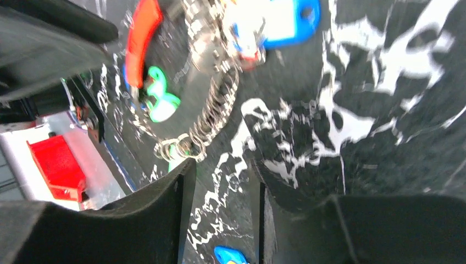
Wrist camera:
[request] Forward gap along the approach axis between gripper tips and the red grip?
A. 9.0 centimeters
B. 17.2 centimeters
C. 4.7 centimeters
[reply] A.
[request] Please check if the fingers are aligned to the red grip within 3 centimeters.
A. Yes
B. No
[reply] B.
